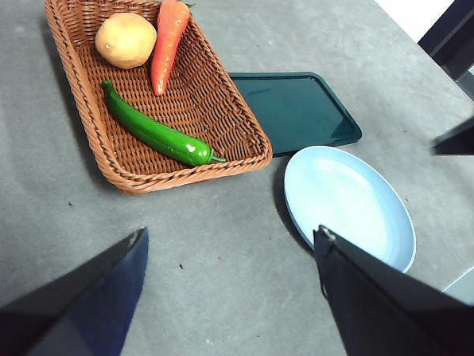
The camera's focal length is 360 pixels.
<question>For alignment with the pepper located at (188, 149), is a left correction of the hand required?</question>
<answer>Yes</answer>
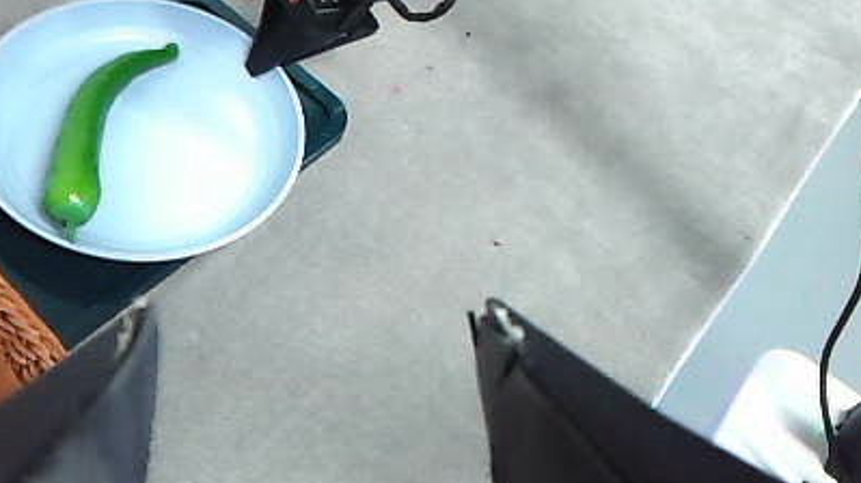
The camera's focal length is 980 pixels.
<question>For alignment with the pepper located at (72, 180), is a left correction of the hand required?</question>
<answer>Yes</answer>
